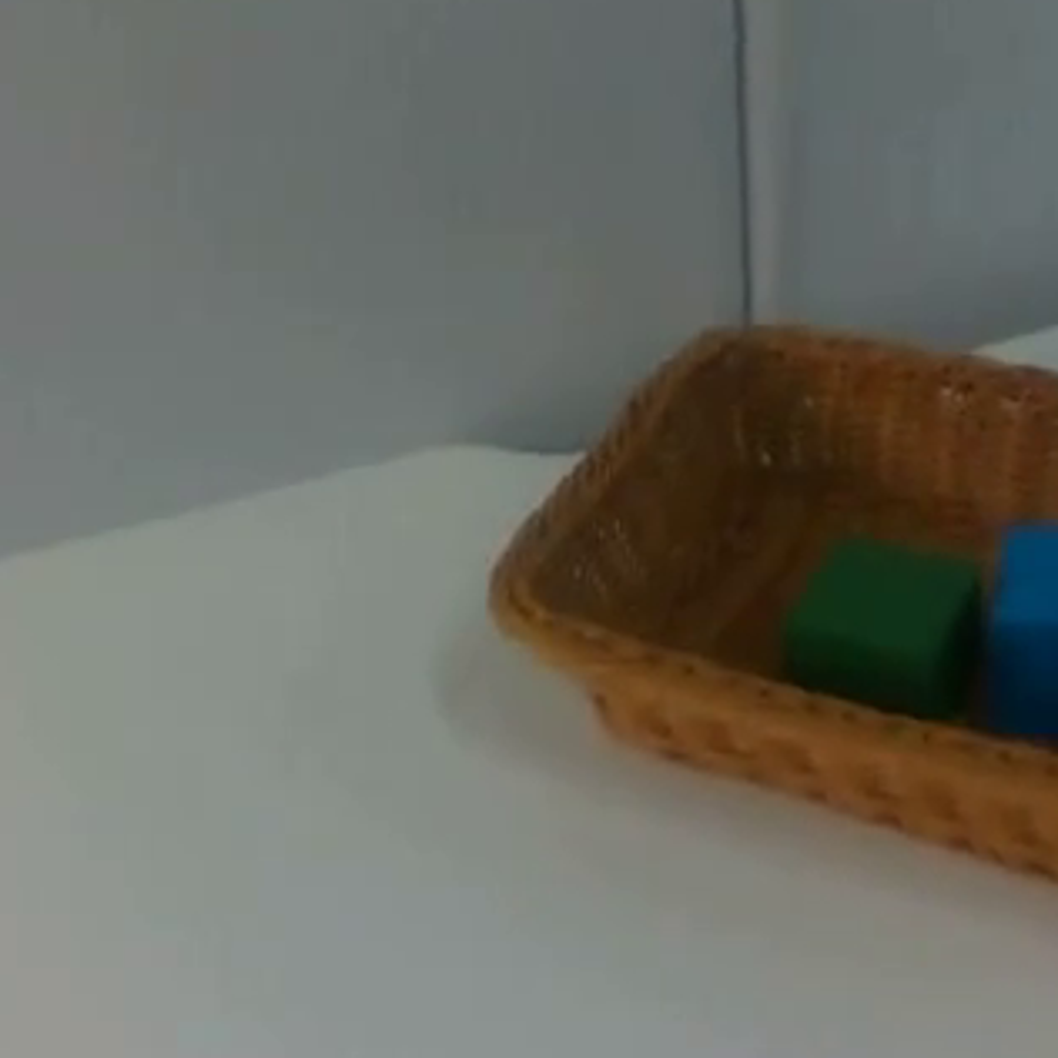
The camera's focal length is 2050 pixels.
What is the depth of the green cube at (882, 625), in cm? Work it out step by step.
True size ~ 5.9 cm
Edge pixels: (786, 610), (975, 641)
Size in pixels = sqrt((975 - 786)**2 + (641 - 610)**2) = 192 px
Distance from the camera = focal length * true size / size in pixels = 2050 * 5.9 / 192 = 63.0 cm
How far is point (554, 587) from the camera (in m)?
0.672
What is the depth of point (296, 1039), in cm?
60.9
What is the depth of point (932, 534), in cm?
73.6
